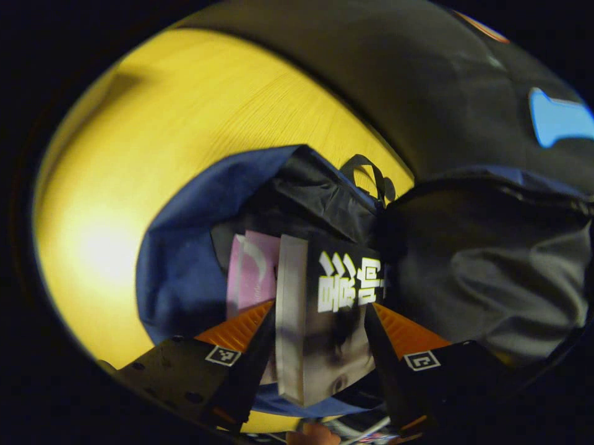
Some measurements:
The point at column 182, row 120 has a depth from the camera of 0.180 m.
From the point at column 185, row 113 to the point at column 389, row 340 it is 0.309 m.
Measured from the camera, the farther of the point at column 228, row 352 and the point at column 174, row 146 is the point at column 174, row 146.
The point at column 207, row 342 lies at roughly 0.072 m from the camera.
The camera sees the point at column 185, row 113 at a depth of 0.181 m.
